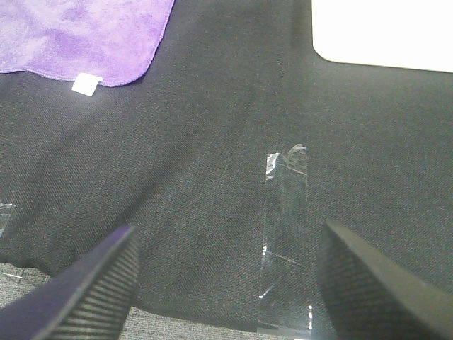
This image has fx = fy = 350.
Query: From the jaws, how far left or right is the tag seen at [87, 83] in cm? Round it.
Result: 17 left
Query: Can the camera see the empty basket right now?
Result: No
